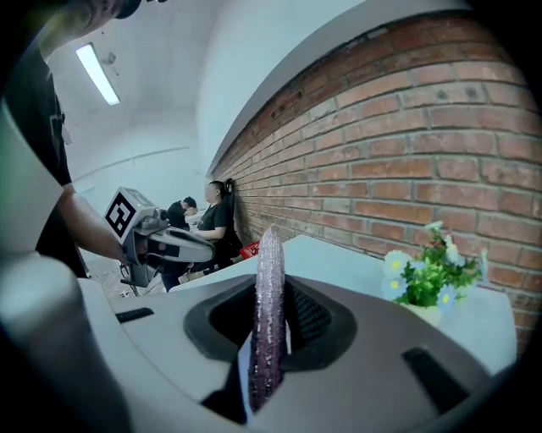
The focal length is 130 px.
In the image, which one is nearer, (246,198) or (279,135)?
(279,135)

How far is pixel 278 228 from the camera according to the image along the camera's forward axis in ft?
2.62

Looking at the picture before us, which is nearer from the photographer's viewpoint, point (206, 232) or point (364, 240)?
point (364, 240)

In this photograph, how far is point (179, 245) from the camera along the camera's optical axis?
0.17m

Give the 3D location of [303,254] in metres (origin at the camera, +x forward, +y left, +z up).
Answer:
(0.447, -0.113, -0.149)

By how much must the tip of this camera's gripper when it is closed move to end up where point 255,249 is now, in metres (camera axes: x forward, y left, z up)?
(0.868, 0.127, -0.233)

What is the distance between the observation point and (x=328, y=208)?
459mm

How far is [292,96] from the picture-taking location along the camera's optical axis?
0.43 metres

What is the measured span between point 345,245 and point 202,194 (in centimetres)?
253.1

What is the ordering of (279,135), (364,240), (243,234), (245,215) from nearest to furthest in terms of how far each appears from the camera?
(364,240)
(279,135)
(245,215)
(243,234)

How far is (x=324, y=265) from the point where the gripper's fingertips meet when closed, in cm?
32.7

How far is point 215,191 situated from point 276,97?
994 millimetres

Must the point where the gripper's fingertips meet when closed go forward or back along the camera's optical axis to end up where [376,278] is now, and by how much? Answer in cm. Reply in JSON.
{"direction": "forward", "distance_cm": 14.9}

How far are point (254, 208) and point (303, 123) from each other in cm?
72.2

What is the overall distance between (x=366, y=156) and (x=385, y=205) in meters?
0.15

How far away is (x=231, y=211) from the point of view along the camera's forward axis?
1182 mm

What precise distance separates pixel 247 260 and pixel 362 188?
0.46 meters

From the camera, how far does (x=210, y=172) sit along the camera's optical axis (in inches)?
83.89

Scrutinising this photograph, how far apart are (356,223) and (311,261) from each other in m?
0.20

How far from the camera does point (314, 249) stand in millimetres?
469

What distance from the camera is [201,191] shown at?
2301 mm

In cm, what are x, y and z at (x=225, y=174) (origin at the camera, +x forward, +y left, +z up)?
(154.0, 59.4, 49.3)

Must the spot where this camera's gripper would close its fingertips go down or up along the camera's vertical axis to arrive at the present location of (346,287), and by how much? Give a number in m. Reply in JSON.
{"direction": "down", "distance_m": 0.129}

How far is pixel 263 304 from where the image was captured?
0.07 meters

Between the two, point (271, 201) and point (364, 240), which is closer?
point (364, 240)

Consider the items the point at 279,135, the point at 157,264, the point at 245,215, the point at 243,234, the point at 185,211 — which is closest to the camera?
the point at 157,264

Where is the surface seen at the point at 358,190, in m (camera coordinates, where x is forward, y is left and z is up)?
(0.348, -0.264, 0.070)
